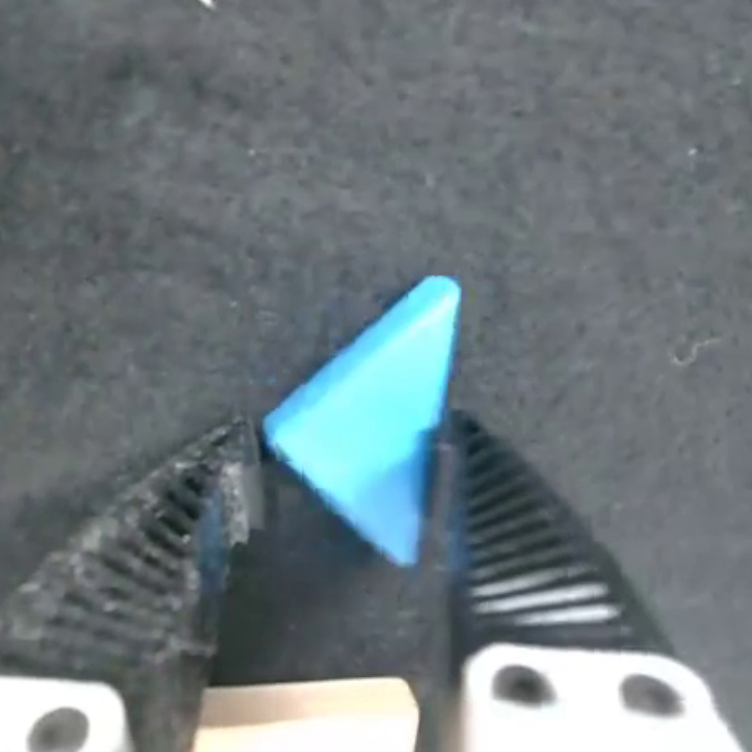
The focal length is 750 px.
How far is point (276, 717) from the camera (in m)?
0.13
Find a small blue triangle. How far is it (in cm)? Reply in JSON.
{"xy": [369, 405], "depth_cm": 11.7}
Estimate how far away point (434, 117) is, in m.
0.11
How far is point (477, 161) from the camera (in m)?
0.11
